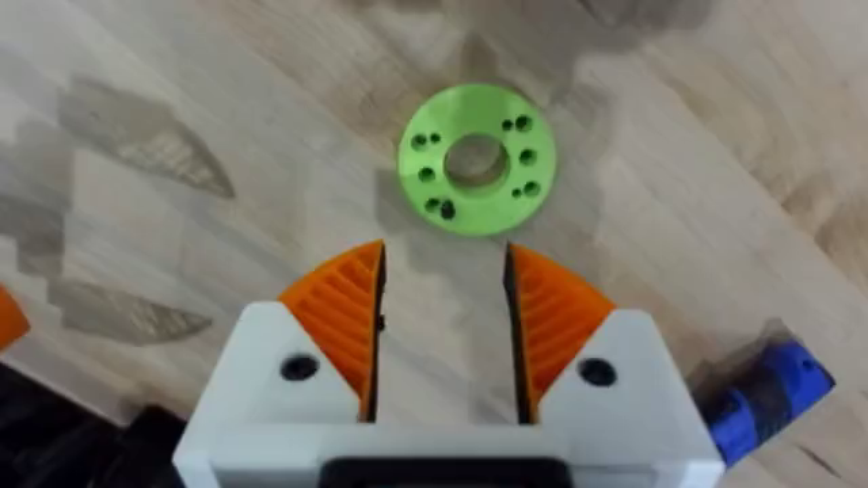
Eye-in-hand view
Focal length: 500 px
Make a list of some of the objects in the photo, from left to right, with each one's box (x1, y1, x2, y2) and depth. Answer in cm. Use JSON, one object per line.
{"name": "green round disc", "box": [397, 84, 556, 236], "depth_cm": 26.5}
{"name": "blue cylindrical object", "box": [701, 340, 835, 466], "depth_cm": 32.3}

